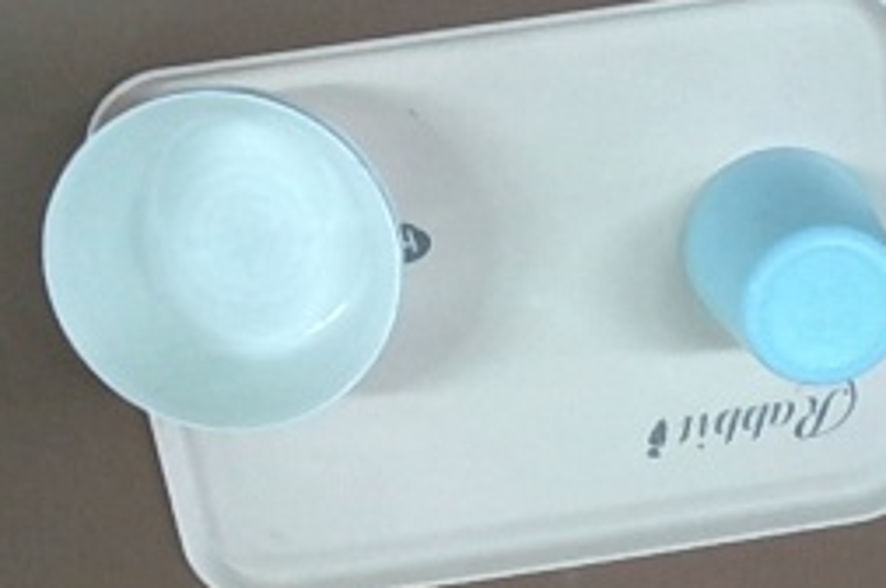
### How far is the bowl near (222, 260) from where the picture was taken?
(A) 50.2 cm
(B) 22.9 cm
A

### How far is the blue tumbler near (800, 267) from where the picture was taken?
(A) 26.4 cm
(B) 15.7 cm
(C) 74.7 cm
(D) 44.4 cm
D

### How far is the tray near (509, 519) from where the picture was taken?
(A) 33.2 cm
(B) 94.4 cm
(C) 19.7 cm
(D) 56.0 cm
D

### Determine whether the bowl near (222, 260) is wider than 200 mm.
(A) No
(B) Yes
A

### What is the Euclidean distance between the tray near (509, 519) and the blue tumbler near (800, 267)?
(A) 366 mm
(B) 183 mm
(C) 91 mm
B

